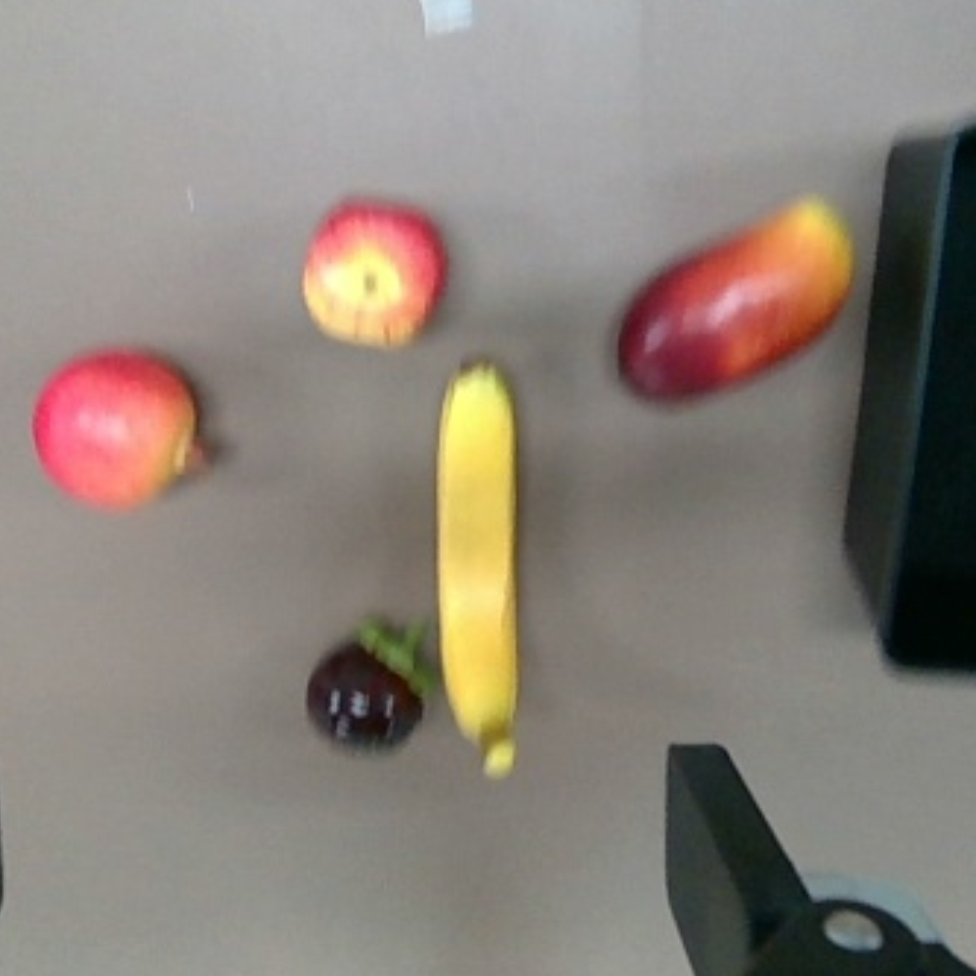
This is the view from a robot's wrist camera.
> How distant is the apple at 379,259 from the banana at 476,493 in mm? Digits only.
129
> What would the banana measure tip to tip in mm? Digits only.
186
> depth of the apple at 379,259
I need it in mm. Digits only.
509
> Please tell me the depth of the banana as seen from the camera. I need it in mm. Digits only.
556
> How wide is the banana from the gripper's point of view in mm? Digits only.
38
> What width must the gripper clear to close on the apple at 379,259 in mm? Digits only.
61
